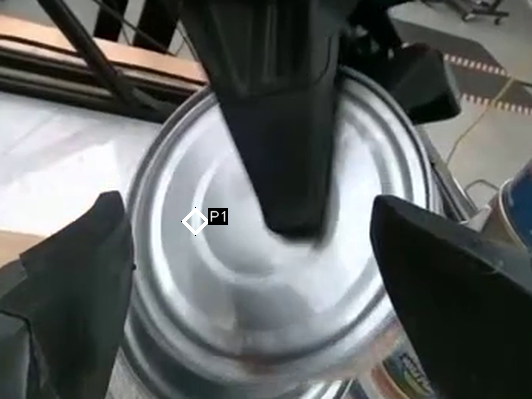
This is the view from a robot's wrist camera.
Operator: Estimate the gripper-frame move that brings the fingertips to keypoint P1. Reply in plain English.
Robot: 17 millimeters to the left, 20 millimeters down and 29 millimeters forward in the hand's frame.
